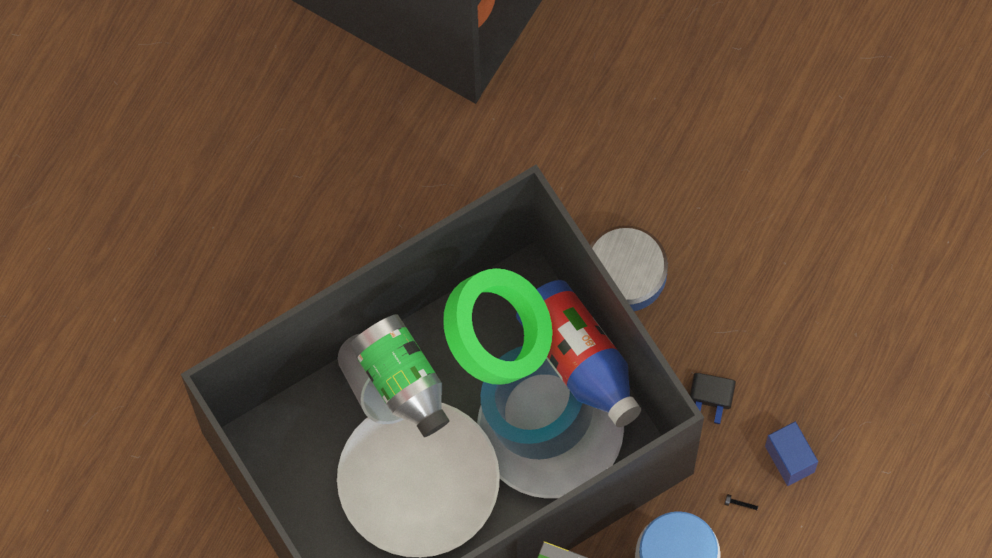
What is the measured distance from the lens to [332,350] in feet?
11.148

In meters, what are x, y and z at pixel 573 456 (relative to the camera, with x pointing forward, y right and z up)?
(3.394, 0.078, -0.179)

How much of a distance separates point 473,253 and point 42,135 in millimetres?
486

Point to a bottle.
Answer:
[587,356]

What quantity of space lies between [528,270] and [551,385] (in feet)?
0.417

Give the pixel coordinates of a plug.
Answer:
(713,392)

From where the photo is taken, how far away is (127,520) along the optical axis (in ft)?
11.109

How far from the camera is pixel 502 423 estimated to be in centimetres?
333.1

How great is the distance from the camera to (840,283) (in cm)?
345.3

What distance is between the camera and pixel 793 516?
3380 millimetres

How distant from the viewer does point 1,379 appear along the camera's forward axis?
343.2 cm

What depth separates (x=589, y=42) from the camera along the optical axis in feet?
11.600

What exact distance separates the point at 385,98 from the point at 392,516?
45.1 centimetres

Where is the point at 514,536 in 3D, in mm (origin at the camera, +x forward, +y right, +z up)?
(3166, 17, -243)

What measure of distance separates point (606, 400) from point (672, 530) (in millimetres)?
142

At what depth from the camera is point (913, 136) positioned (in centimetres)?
350.1

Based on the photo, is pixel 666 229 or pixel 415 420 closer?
pixel 415 420

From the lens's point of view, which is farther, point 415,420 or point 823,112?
point 823,112
